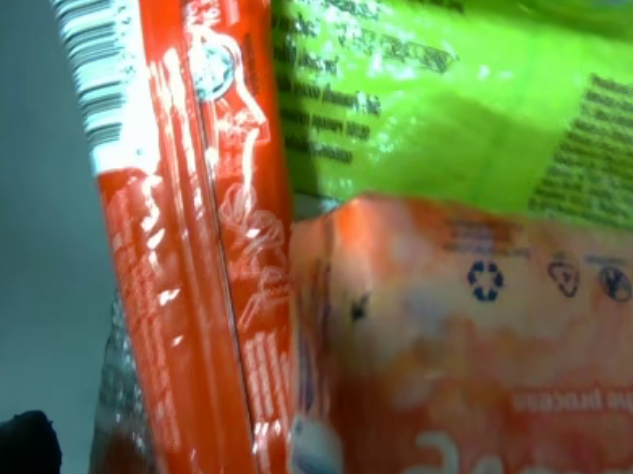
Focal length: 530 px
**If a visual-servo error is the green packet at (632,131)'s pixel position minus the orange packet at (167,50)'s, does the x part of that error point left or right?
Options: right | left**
right

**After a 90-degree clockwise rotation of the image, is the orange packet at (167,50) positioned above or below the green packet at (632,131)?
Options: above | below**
above

